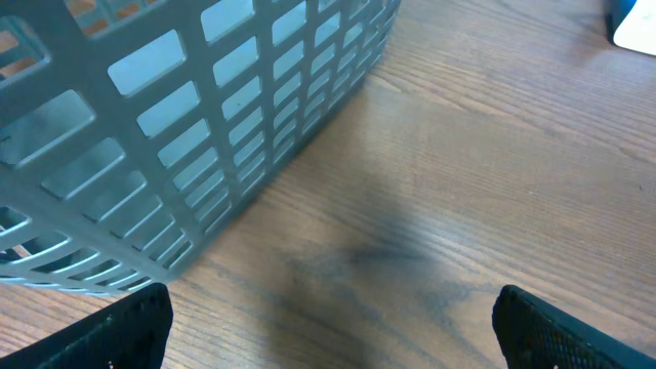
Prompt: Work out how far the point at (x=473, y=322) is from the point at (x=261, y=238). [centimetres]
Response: 17.4 centimetres.

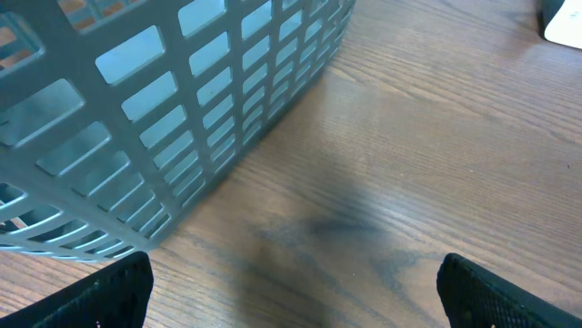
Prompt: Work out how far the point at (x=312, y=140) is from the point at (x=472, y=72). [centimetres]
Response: 25.0 centimetres.

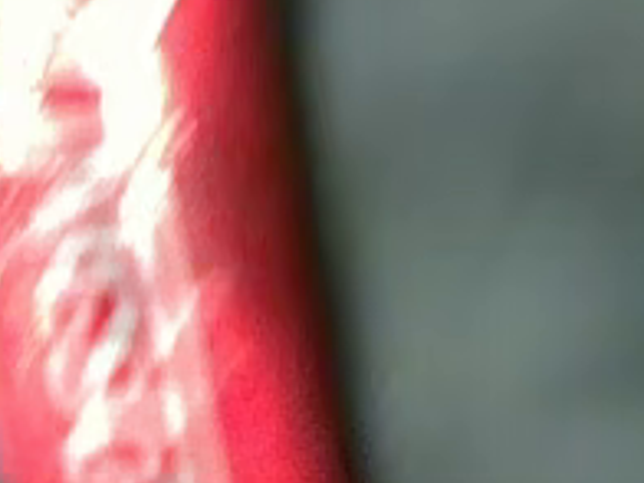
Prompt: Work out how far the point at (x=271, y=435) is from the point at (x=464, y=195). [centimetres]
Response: 2.6 centimetres.

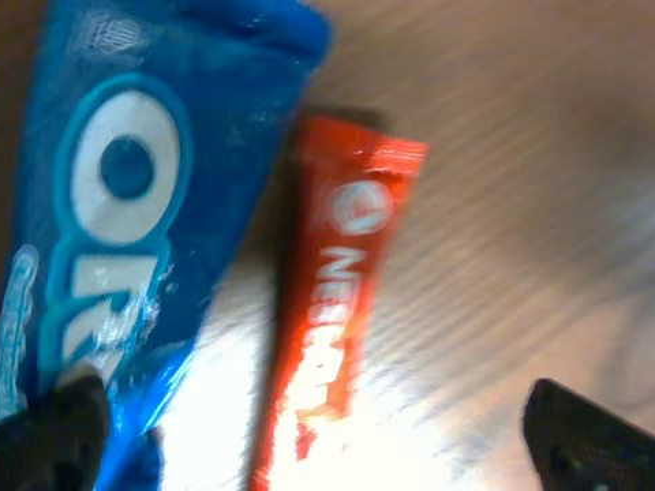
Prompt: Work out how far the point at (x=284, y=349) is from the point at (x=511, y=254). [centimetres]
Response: 8.5 centimetres.

